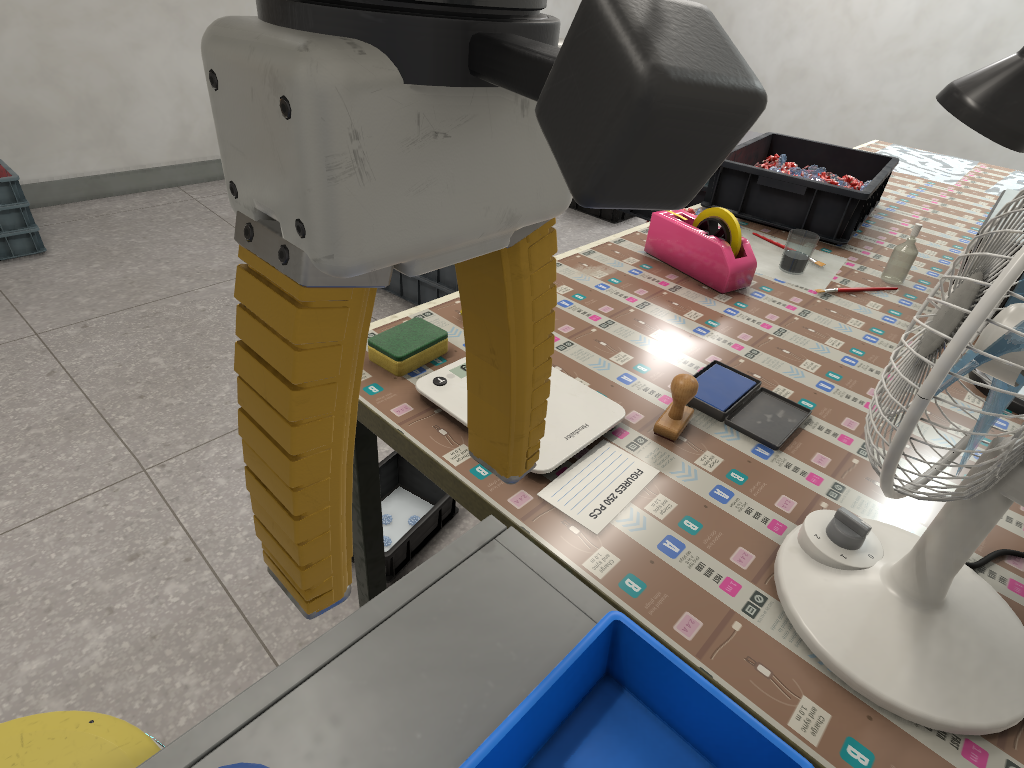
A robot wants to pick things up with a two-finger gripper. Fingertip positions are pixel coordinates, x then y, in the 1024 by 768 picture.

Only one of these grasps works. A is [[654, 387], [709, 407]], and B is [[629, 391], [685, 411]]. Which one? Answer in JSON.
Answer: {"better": "A", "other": "slips"}

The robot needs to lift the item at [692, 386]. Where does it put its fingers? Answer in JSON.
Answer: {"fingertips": [[661, 389], [702, 405]]}

